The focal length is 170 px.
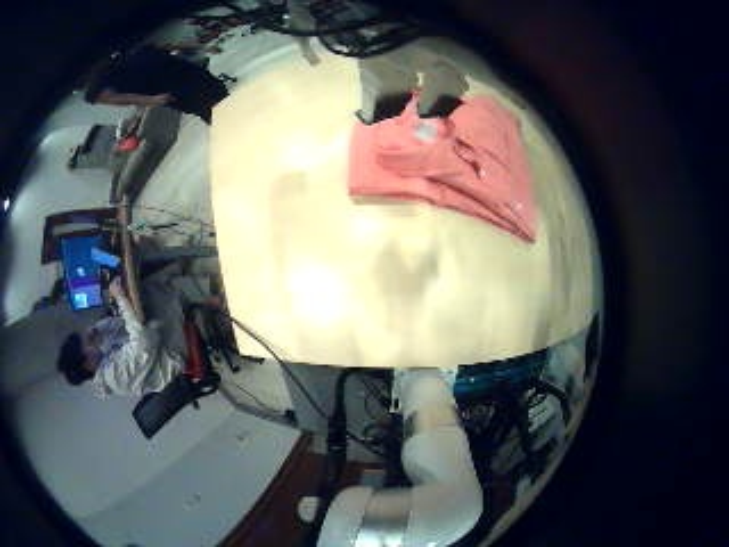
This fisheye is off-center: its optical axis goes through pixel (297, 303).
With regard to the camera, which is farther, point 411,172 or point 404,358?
point 404,358

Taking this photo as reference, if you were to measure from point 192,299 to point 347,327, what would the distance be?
1.041m

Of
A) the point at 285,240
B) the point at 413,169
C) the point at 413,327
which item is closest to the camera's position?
the point at 413,169

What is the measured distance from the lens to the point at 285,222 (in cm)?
28.6

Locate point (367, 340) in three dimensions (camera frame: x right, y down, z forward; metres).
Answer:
(0.120, 0.064, 0.276)

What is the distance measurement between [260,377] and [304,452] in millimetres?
862

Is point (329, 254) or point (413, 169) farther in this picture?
point (329, 254)

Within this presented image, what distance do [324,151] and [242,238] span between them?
0.748 ft

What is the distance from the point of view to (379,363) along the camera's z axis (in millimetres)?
276

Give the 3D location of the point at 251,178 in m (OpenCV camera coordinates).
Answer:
(-0.094, -0.253, 0.291)

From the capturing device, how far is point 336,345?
0.303 metres

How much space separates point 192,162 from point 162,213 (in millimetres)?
640

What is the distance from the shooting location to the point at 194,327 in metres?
0.971

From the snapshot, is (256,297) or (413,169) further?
(256,297)

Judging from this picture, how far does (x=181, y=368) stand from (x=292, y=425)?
51.98 inches

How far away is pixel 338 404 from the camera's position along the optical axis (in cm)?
26.5

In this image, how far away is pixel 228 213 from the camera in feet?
1.095

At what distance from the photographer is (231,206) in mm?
328

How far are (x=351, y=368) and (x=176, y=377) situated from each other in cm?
102.1

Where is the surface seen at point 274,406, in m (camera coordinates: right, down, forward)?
(-0.246, 1.084, 1.604)

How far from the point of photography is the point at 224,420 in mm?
1628

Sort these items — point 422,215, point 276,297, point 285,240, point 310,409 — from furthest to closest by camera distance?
point 310,409 > point 276,297 > point 285,240 > point 422,215

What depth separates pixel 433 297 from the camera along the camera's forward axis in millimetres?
215
